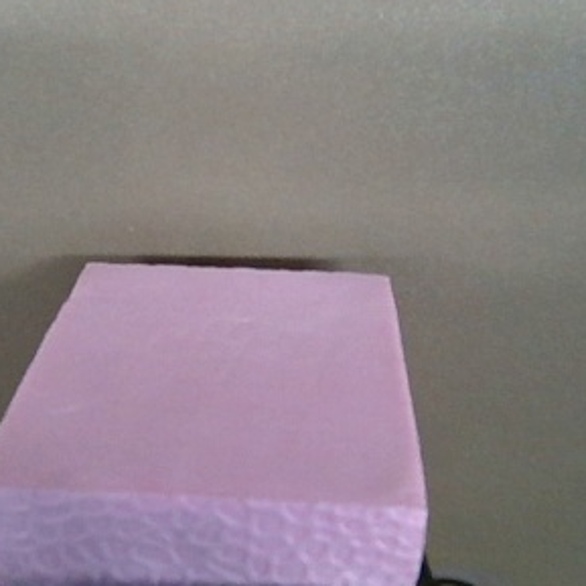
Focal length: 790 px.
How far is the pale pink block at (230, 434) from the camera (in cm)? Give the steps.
Physical size ≈ 5.7 cm
Opposite edges: (1, 425), (417, 443)
Size in the image = √((417 − 1)² + (443 − 425)²) = 416 px
Depth = focal length × physical size / size in the image = 790 × 5.7 / 416 = 10.8 cm
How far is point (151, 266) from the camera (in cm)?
15.0
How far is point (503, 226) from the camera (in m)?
0.168
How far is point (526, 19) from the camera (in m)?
0.156
